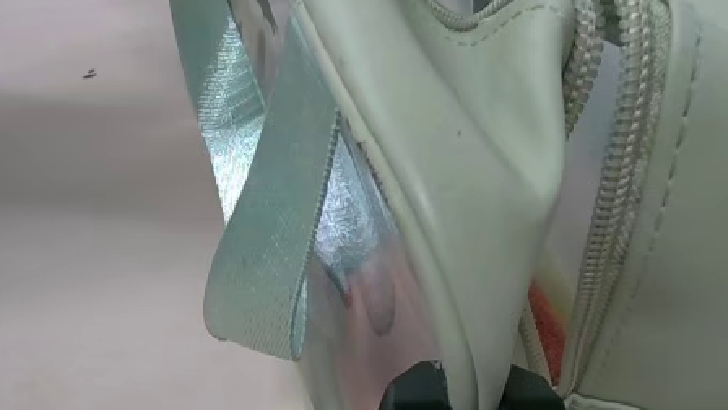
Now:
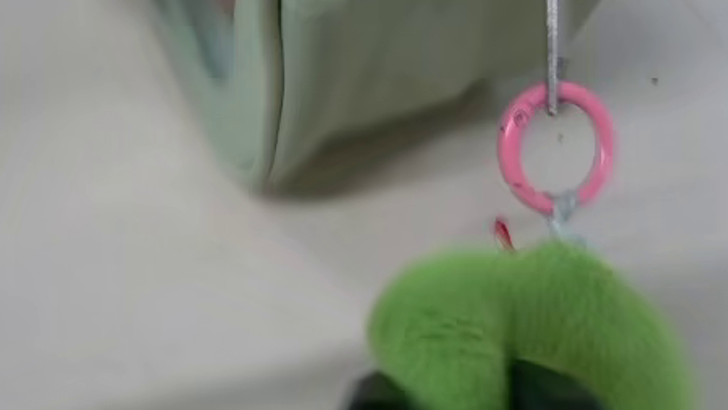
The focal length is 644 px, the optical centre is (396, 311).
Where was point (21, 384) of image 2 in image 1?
out of view
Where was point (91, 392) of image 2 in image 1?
out of view
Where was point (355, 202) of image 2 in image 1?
out of view
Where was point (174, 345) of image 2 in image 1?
out of view
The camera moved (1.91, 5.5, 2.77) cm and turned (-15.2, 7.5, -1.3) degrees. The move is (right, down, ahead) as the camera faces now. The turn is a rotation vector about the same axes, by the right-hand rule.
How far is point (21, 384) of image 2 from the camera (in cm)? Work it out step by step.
Match in image 1: out of view, so can't triangulate
Depth by eye ≈ 14.2 cm
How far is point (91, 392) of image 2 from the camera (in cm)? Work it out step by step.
Match in image 1: out of view, so can't triangulate
Depth by eye ≈ 14.4 cm
